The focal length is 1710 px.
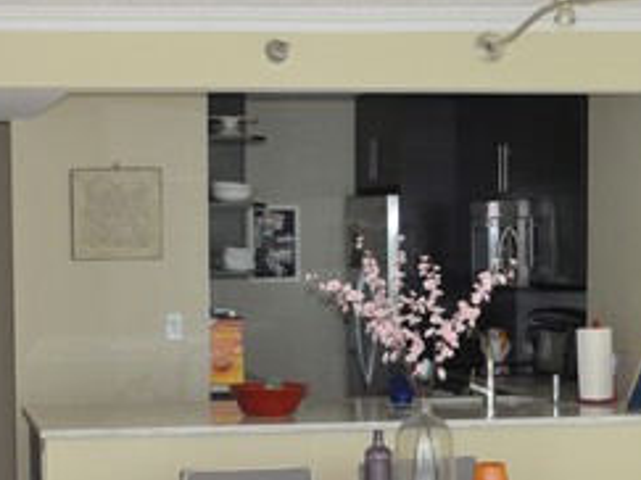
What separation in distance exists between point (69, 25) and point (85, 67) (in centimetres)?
15

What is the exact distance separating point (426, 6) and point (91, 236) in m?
2.02

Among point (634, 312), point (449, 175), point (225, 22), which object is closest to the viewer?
point (225, 22)

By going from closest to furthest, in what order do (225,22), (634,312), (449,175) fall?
(225,22), (634,312), (449,175)

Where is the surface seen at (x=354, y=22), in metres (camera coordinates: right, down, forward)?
(0.11, -0.75, 5.96)

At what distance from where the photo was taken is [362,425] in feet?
19.9

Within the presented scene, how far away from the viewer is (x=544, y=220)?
7.94 meters

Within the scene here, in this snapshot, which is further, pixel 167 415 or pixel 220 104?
pixel 220 104

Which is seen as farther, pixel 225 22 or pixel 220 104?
pixel 220 104

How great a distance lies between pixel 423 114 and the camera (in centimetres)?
849

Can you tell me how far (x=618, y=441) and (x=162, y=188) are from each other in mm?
2208

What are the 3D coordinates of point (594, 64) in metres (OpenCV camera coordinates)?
(0.97, -0.62, 6.24)

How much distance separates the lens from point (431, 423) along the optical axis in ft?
16.0

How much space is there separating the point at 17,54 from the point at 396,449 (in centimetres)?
192

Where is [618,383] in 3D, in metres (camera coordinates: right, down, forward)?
(1.20, 0.58, 7.00)

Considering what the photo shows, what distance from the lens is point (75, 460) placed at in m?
5.85

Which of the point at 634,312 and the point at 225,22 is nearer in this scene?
the point at 225,22

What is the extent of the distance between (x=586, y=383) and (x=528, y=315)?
1718mm

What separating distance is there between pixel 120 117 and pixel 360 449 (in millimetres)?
1937

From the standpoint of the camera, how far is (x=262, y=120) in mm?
9206

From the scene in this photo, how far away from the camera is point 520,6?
5864mm

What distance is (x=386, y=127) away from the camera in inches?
344

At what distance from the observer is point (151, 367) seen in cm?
726
